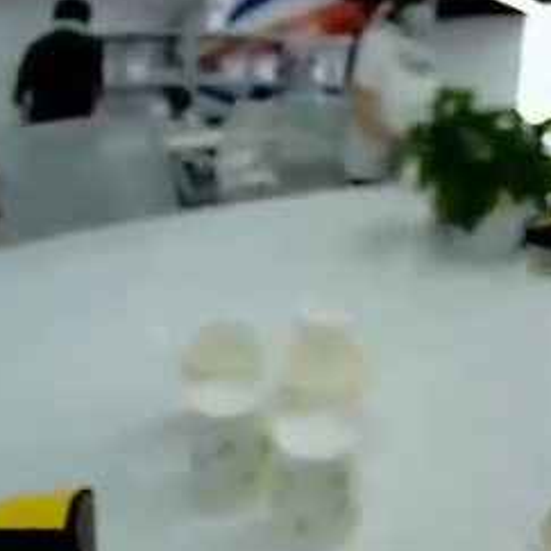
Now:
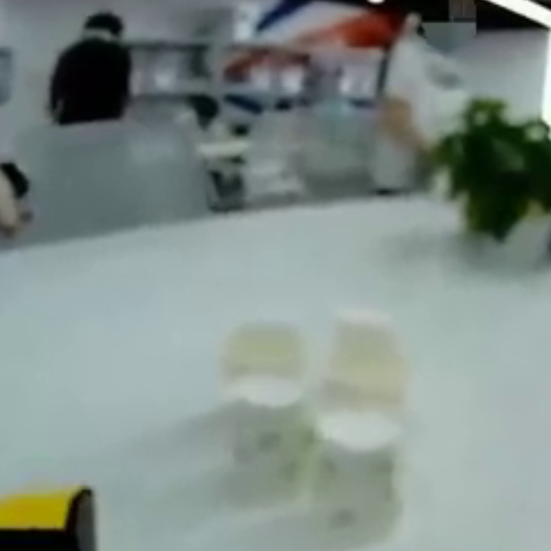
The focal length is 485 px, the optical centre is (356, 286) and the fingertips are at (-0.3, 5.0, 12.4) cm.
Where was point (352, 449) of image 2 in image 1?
[305, 459]
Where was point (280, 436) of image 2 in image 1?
[234, 445]
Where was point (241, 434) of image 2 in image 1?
[199, 441]
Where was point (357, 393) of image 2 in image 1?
[314, 398]
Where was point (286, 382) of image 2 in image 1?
[241, 389]
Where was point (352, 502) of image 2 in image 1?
[308, 512]
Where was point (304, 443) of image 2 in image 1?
[260, 451]
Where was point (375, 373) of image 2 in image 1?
[333, 376]
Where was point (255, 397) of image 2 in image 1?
[206, 408]
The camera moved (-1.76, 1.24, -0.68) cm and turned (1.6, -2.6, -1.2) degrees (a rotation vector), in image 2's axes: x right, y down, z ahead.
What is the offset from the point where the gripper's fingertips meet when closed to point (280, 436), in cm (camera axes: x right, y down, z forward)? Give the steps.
In image 1: (234, 445)
Lens distortion: too large to triangulate
Depth ≈ 31.4 cm
Right of the camera ≈ -5.2 cm
Down from the camera ≈ 10.2 cm
From the fingertips = (right, down, depth) - fingertips = (-5.2, 10.2, 31.4) - (-0.3, 5.0, 12.4) = (-4.9, 5.2, 19.0) cm
Would closing now pinch that exact spot? no
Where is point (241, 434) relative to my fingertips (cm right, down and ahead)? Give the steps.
In image 1: (199, 441)
Lens distortion: too large to triangulate
Depth ≈ 31.6 cm
Right of the camera ≈ -7.9 cm
Down from the camera ≈ 10.2 cm
From the fingertips = (right, down, depth) - fingertips = (-7.9, 10.2, 31.6) - (-0.3, 5.0, 12.4) = (-7.6, 5.2, 19.2) cm
Would closing now pinch that exact spot? no
